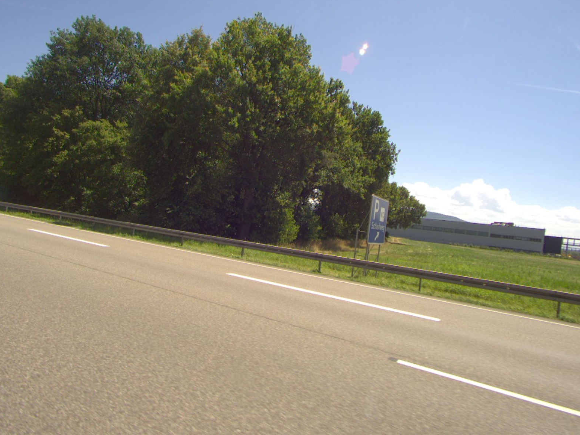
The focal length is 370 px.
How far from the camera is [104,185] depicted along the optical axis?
32648mm

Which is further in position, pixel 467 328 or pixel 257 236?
pixel 257 236

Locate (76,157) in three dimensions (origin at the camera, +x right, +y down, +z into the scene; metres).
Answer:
(-18.73, -5.08, 31.23)

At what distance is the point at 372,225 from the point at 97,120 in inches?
1366

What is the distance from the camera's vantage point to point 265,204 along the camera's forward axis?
29745 mm

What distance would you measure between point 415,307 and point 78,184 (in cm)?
3743

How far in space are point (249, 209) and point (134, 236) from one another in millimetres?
10394

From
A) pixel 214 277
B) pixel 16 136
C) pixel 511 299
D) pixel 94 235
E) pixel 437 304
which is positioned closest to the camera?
pixel 214 277

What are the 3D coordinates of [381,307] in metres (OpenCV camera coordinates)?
(2.30, 2.19, 9.34)

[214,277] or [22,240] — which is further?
[22,240]

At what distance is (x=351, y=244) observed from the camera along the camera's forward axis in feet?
209

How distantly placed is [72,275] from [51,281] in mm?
917

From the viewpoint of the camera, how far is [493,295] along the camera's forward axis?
46.1ft

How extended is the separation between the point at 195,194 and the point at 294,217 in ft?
44.4

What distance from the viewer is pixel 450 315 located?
30.0 feet

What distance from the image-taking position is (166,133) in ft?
81.4

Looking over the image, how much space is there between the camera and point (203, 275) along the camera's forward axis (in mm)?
10202

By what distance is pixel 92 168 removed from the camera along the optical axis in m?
34.3

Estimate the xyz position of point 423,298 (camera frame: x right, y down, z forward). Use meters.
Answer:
(4.14, 2.45, 11.66)

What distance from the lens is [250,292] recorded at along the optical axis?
839 centimetres

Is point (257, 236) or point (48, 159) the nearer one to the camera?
point (257, 236)

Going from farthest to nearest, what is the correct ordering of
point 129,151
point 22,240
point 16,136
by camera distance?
point 16,136 → point 129,151 → point 22,240

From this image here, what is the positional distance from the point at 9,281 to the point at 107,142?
2793 cm
